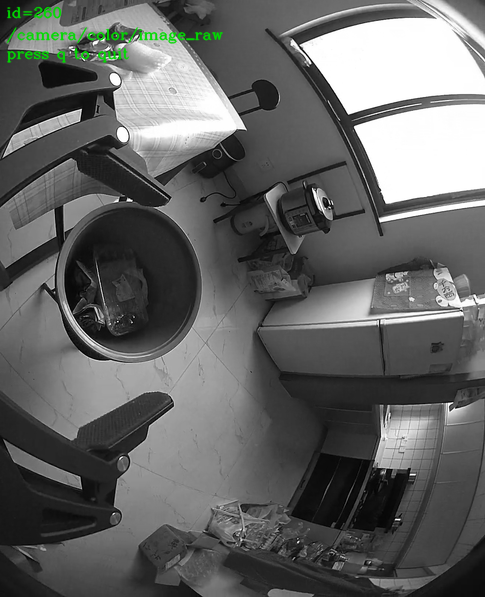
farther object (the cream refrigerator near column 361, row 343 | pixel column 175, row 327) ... cream refrigerator near column 361, row 343
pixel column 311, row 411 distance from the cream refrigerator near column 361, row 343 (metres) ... 1.44
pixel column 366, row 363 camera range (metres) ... 1.25
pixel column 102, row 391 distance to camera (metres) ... 0.83
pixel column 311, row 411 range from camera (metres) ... 2.22
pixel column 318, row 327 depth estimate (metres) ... 1.30
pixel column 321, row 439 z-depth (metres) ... 2.39
